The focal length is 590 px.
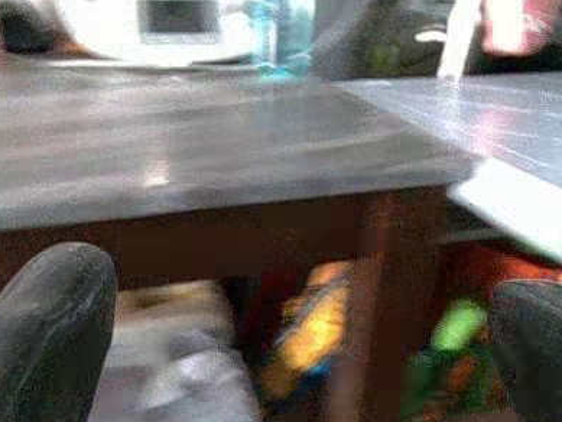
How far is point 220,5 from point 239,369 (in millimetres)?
524

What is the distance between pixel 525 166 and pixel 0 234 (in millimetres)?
393

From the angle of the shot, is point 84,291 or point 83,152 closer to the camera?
point 84,291

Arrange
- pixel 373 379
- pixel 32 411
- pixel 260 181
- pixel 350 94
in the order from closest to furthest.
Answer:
1. pixel 32 411
2. pixel 260 181
3. pixel 373 379
4. pixel 350 94

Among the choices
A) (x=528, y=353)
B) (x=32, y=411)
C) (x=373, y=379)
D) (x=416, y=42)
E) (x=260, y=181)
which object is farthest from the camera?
(x=416, y=42)

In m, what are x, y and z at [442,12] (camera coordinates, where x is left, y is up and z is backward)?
(-0.234, 0.287, -0.870)

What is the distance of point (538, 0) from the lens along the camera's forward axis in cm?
78.0

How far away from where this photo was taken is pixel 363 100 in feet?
2.19

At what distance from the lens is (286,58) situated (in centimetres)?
76.6

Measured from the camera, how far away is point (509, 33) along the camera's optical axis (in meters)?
0.77

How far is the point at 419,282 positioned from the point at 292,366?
18.50 inches

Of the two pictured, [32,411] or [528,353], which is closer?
[32,411]

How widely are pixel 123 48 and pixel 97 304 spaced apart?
27.86 inches

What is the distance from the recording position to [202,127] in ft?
1.77

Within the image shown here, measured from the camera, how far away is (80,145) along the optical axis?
48.2 cm

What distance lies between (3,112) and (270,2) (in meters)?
0.35

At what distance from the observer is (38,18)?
0.88 m

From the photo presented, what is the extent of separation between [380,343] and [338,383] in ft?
0.34

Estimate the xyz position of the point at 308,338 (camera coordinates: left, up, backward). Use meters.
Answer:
(-0.043, -0.201, -0.912)

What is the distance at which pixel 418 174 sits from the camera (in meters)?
0.47

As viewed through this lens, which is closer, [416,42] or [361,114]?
[361,114]

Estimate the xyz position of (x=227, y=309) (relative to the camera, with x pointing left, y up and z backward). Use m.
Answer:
(0.093, -0.171, -1.002)

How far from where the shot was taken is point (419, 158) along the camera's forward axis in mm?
488
